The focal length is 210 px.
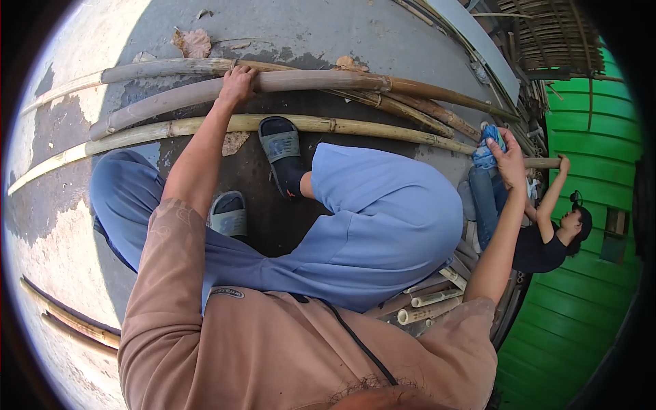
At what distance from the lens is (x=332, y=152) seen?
39.9 centimetres

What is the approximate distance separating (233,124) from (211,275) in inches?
17.63

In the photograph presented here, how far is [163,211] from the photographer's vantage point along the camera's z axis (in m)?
0.209

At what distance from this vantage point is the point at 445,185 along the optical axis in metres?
0.233

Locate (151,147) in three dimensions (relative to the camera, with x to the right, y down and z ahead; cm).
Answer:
(-58.7, -20.3, 48.2)

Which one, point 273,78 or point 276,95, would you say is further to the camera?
point 276,95

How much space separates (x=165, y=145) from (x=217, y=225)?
0.321 m

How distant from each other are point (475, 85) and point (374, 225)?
189.6cm

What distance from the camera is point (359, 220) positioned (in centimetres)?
26.2

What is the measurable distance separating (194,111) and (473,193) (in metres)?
1.411

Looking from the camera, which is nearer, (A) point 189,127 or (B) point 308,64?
(A) point 189,127

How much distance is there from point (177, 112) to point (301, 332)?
0.709 meters

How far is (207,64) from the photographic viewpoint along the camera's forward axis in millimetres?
463

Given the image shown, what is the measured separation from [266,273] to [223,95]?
413mm

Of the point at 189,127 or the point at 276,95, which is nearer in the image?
the point at 189,127

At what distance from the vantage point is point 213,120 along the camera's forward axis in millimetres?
337

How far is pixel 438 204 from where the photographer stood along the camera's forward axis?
0.218 m

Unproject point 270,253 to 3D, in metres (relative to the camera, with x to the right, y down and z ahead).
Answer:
(-0.198, 0.149, 0.680)

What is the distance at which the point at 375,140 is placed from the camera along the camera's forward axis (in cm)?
80.4

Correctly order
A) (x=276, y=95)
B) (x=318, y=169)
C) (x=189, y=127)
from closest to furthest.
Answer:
1. (x=318, y=169)
2. (x=189, y=127)
3. (x=276, y=95)

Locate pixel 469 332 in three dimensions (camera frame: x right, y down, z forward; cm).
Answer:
(22.5, 19.8, 23.7)

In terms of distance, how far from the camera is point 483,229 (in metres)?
1.048

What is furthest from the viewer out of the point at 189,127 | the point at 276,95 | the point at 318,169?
the point at 276,95
